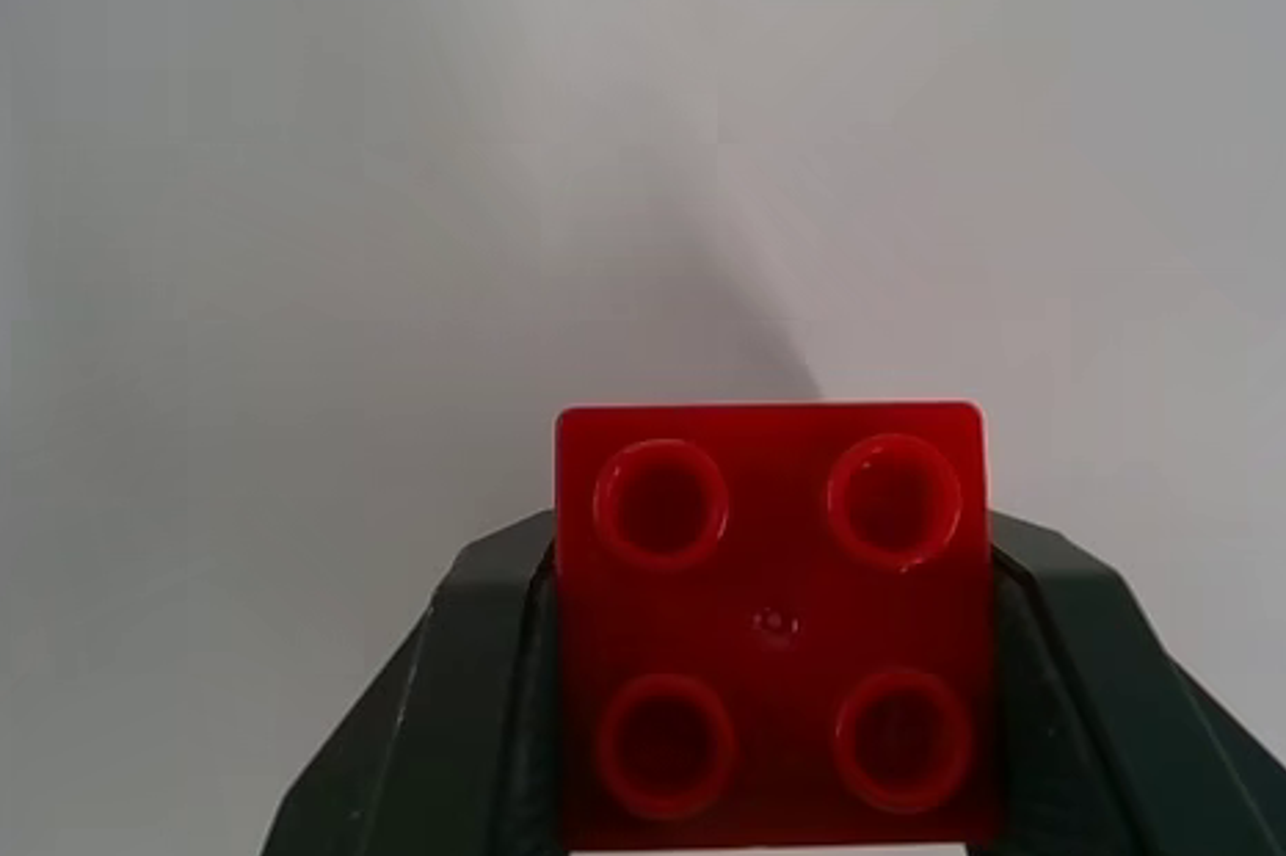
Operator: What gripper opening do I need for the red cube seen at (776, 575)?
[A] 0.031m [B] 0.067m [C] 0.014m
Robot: A
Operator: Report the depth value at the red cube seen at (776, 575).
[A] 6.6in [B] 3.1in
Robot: B
